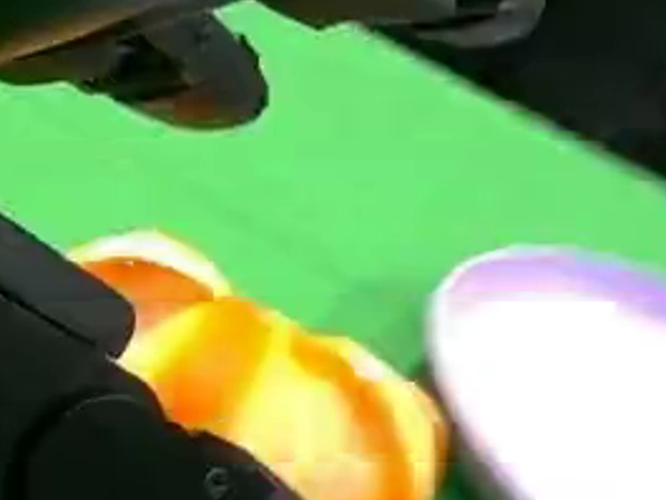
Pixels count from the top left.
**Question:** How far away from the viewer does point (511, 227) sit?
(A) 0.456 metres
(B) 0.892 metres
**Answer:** A

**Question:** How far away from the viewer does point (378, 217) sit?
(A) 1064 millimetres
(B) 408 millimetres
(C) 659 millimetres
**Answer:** B

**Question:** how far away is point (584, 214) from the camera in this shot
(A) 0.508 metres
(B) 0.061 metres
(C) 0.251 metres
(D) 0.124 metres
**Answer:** A

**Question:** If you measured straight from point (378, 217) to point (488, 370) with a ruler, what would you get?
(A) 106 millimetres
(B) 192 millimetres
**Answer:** A

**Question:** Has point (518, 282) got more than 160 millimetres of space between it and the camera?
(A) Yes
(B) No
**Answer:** A

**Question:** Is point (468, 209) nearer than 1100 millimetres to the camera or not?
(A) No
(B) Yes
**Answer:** B

